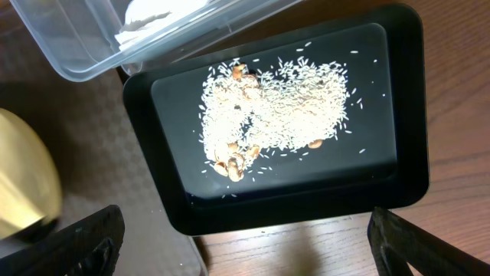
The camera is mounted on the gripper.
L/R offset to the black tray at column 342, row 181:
11.4 centimetres to the right
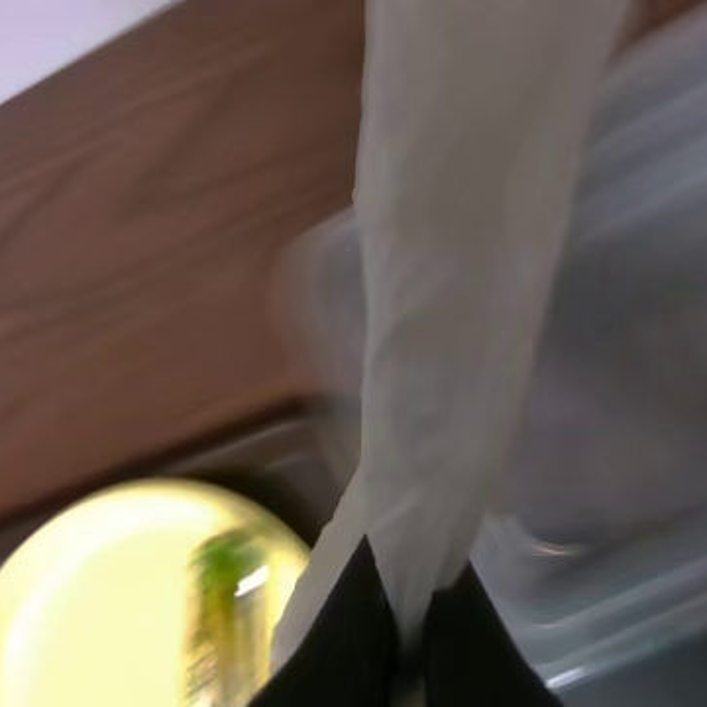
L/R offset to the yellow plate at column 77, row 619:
14.3 centimetres to the left
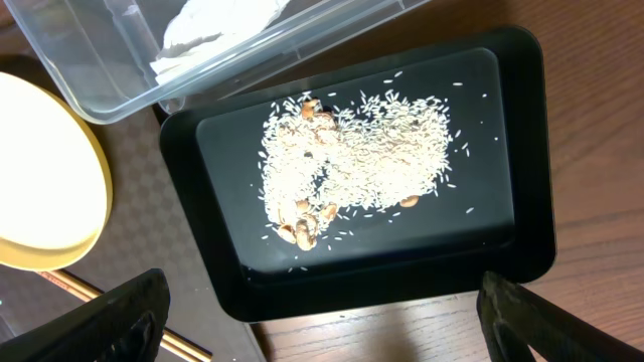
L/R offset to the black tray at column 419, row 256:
8.9 centimetres to the right
